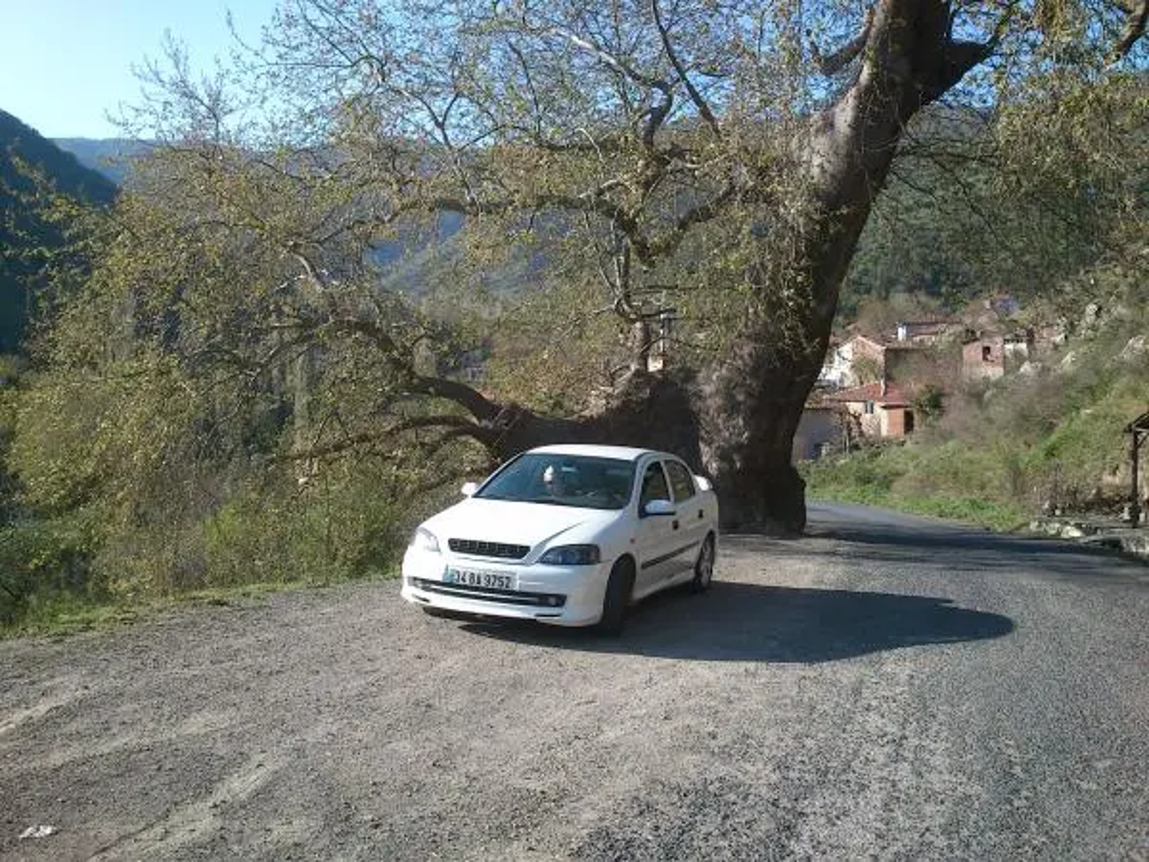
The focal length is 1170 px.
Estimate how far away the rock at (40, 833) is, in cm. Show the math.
Endpoints: (19, 835), (57, 830)
Real size ≈ 16.2 cm
Size in pixels = √((57 - 19)² + (835 - 830)²) = 38 px
Distance = focal length × real size / size in pixels = 1170 × 16.2 / 38 = 498.8 cm
